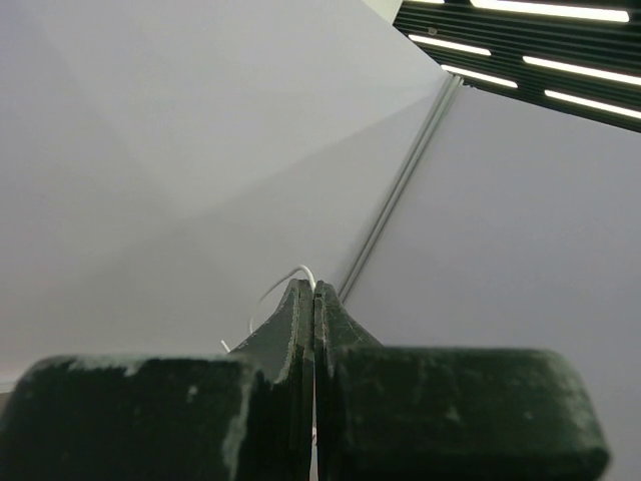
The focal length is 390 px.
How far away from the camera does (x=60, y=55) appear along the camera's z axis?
0.561 meters

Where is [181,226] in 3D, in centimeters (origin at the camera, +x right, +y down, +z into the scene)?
(-28.5, -3.2, 80.2)

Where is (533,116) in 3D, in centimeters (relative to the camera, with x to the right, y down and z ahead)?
(51.5, -30.6, 94.6)

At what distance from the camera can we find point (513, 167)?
0.950 m

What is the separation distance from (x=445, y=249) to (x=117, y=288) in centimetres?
77.1

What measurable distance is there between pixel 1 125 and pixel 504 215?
979mm

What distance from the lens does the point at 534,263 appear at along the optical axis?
2.846 ft

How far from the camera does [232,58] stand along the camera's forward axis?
2.330 ft

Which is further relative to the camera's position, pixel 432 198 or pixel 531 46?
pixel 531 46

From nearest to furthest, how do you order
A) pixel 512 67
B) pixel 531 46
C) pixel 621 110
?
pixel 621 110
pixel 531 46
pixel 512 67

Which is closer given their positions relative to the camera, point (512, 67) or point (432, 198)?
point (432, 198)

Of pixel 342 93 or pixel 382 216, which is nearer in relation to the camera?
pixel 342 93

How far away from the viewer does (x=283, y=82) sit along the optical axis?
2.599 ft

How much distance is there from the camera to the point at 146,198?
2.402ft

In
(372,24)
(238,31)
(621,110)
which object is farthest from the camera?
(621,110)

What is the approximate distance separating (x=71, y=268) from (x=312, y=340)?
76.8 cm

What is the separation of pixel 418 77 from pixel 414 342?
2.250 ft

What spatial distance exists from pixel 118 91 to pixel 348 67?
0.480 meters

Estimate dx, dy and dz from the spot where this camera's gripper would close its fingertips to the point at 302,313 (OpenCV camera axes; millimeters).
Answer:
(-2, 1, -42)

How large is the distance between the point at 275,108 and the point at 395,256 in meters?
0.536

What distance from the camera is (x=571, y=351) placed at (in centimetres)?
78.3

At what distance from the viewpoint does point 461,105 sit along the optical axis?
1.096 meters

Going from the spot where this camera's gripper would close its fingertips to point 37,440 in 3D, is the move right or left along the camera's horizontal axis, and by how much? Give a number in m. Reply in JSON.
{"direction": "left", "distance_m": 0.018}

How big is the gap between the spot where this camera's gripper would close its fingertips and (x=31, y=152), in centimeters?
64.3

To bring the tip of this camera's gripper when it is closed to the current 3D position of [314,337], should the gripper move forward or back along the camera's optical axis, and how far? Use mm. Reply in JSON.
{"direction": "back", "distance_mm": 58}

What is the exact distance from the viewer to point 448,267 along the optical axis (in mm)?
1002

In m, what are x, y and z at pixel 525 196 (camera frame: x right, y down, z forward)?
(0.477, -0.107, 0.914)
